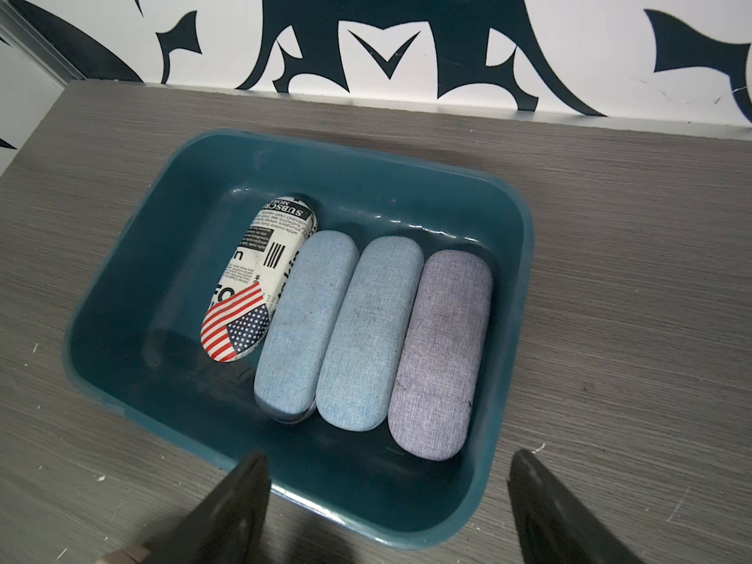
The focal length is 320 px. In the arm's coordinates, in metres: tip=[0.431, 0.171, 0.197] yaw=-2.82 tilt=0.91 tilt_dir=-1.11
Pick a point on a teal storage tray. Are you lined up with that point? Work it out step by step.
Teal storage tray: at (136, 361)
Where the gripper would land, going straight down: (432, 451)
Error right in the picture ≈ -0.274 m
Error up in the picture ≈ 0.068 m
Picture right, in the arm's axes = (cos(yaw), sin(yaw)) = (cos(-2.82), sin(-2.82)) = (-0.949, -0.316)
Picture up, in the arm's axes = (-sin(yaw), cos(yaw)) = (0.316, -0.949)
Move = error right × picture right + error up × picture up = -0.274 × (-0.949, -0.316) + 0.068 × (0.316, -0.949) = (0.282, 0.022) m
Goal = tip + move = (0.431, 0.171) + (0.282, 0.022) = (0.713, 0.193) m
Length of the move = √(0.282² + 0.022²) = 0.283 m
Lined up (within 0.02 m)? 0.283 ≥ 0.02, so no
